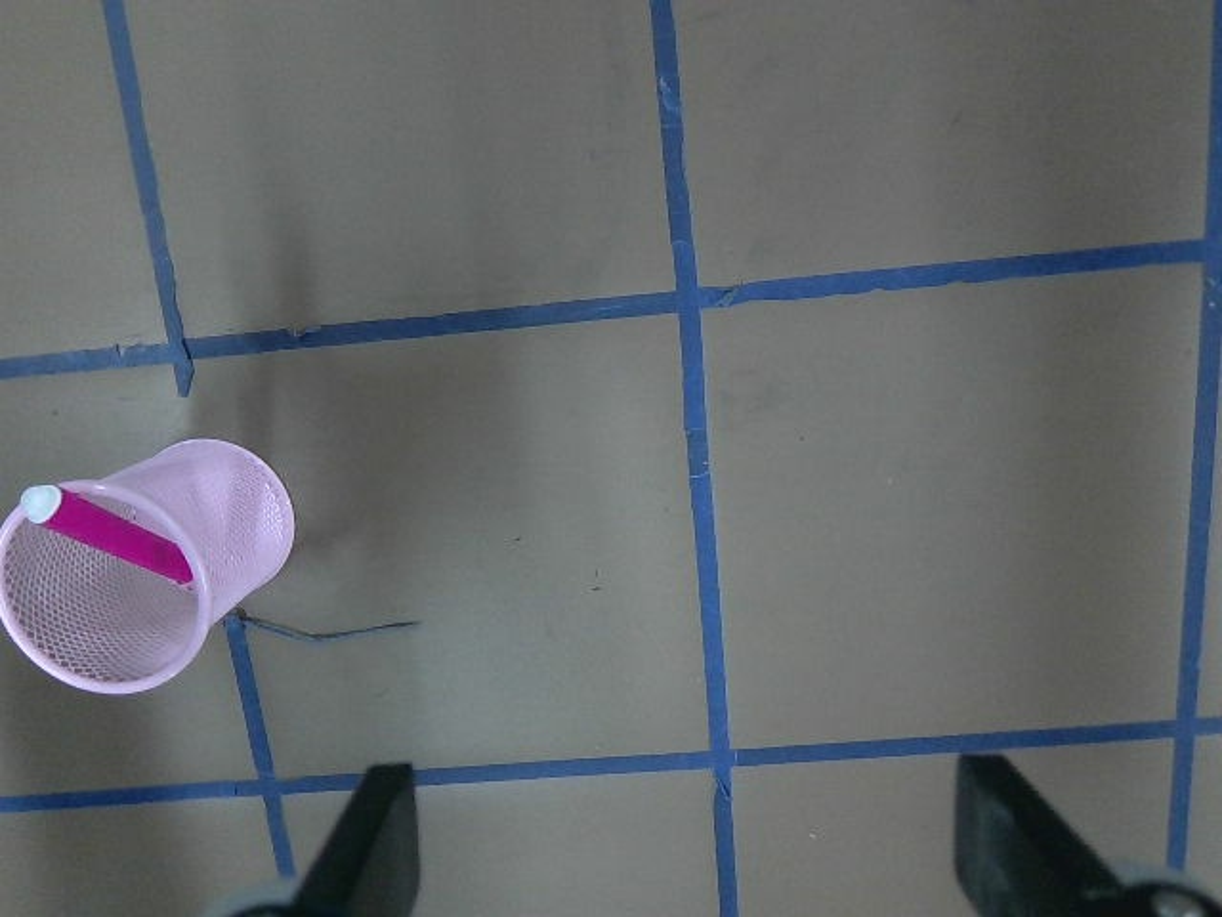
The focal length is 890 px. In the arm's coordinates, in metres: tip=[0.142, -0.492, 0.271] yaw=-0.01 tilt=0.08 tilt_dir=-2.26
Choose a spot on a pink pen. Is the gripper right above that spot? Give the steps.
Pink pen: pixel (52, 507)
Where the gripper would land: (667, 479)
Offset right in the image ~ -0.228 m
Offset up in the image ~ 0.016 m (measured parallel to the ground, though from here the point appears below the landing spot)
Image right, in the arm's axes = (cos(yaw), sin(yaw)) = (cos(-0.01), sin(-0.01)) = (1.000, -0.010)
Image up, in the arm's axes = (-sin(yaw), cos(yaw)) = (0.010, 1.000)
Move = offset right * image right + offset up * image up = -0.228 * (1.000, -0.010) + 0.016 * (0.010, 1.000) = (-0.228, 0.018) m
Goal = tip + move = (0.142, -0.492) + (-0.228, 0.018) = (-0.086, -0.474) m
Length of the move = sqrt((-0.228)**2 + 0.018**2) = 0.229 m
Lined up (within 0.02 m)? 0.229 >= 0.02, so no
